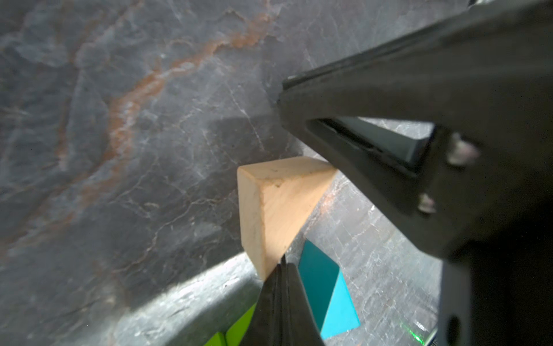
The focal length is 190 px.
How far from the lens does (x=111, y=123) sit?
0.067 m

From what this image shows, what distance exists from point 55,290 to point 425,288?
361mm

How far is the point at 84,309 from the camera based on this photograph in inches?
2.92

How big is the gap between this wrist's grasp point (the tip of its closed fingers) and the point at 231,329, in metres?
0.047

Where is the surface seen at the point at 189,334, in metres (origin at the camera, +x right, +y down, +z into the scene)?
(-0.046, 0.080, 0.099)

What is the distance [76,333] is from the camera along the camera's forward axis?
7.4 cm

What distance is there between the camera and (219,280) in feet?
0.332

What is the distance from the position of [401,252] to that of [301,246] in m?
0.143

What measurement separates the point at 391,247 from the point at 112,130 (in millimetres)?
227

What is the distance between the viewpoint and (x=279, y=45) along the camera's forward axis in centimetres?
9.3

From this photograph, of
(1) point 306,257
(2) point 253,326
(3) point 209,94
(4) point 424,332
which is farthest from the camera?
(4) point 424,332

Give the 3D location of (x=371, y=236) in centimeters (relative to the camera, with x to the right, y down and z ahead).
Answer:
(8.1, 5.6, 16.9)

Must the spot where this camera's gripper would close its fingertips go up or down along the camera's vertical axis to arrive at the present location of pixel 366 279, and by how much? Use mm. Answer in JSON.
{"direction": "down", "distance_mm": 46}

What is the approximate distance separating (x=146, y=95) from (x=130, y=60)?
1.1cm

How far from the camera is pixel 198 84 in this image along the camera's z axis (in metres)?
0.079

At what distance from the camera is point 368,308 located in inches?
7.58

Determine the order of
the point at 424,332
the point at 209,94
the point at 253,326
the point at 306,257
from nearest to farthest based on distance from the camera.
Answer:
the point at 253,326, the point at 209,94, the point at 306,257, the point at 424,332

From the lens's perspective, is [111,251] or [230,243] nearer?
[111,251]

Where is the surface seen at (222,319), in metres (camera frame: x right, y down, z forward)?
(-0.031, 0.078, 0.107)

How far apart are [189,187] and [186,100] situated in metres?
0.034

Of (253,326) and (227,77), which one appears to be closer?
(253,326)

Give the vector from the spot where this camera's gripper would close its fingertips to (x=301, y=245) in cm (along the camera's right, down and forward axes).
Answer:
(1.5, -0.3, 3.2)

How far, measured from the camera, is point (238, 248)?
0.339ft

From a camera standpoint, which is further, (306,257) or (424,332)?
(424,332)

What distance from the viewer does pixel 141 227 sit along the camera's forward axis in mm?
78

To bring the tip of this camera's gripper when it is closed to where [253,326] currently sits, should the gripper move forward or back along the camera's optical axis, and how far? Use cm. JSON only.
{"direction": "back", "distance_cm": 3.5}

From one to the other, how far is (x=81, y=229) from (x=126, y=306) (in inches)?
1.45
